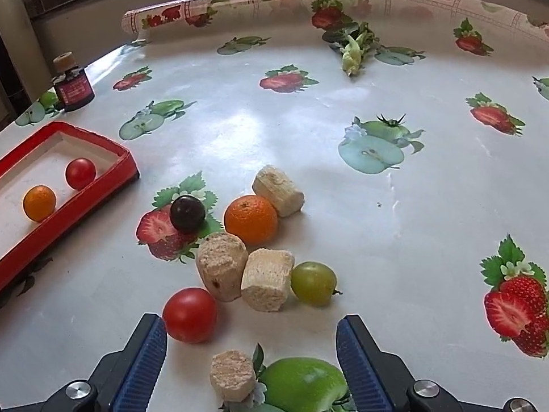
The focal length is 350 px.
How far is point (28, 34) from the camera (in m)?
1.511
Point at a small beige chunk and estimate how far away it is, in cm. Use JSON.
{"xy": [267, 276], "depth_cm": 19.7}
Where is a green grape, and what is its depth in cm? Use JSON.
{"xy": [314, 281], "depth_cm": 19.7}
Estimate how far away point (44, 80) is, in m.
1.725
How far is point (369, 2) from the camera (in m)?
0.505
